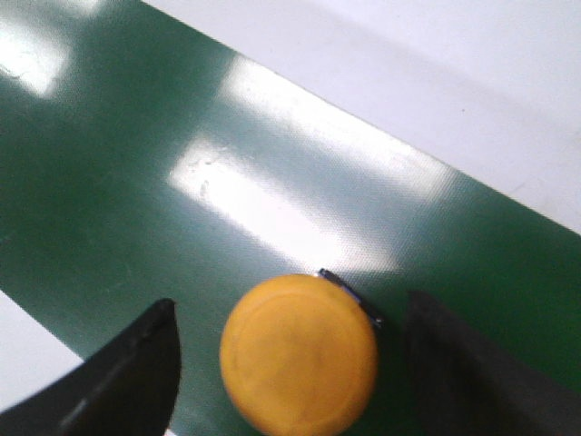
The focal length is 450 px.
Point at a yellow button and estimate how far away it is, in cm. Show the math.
Position in the image: (300, 349)
Edge pixels: (220, 355), (377, 355)
Apparent size = 377 − 220 = 157 px
Physical size ≈ 4.2 cm
Depth = focal length × physical size / apparent size = 450 × 4.2 / 157 = 12.0 cm
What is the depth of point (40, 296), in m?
0.200
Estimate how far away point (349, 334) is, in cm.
11.7
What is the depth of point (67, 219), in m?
0.206
